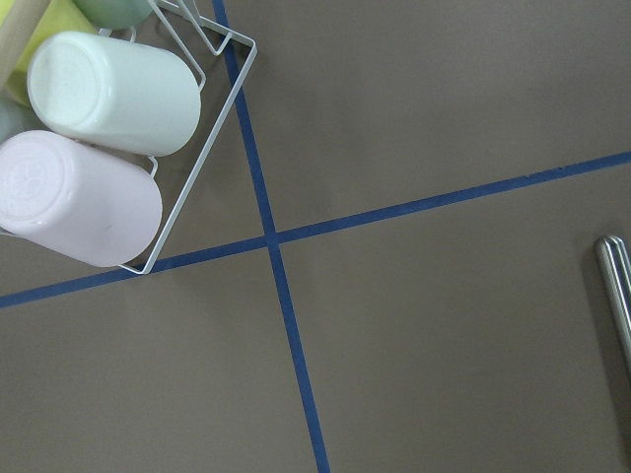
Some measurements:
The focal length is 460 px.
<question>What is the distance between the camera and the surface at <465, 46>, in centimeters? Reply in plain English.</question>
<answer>Somewhere near 41.7 centimeters.</answer>
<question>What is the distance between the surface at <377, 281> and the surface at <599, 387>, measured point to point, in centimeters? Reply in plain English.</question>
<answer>I get 21.0 centimeters.</answer>
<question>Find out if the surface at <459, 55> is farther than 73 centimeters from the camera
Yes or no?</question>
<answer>no</answer>
